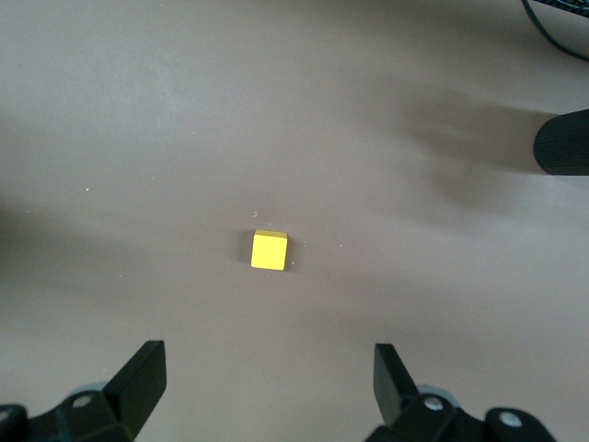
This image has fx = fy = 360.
Q1. Is the yellow block leftwards compared to the claw? Answer in JSON.
A1. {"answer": true}

Q2. Would the yellow block remain out ahead of the end effector after it moves 80 centimeters forward? Answer in JSON.
A2. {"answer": false}

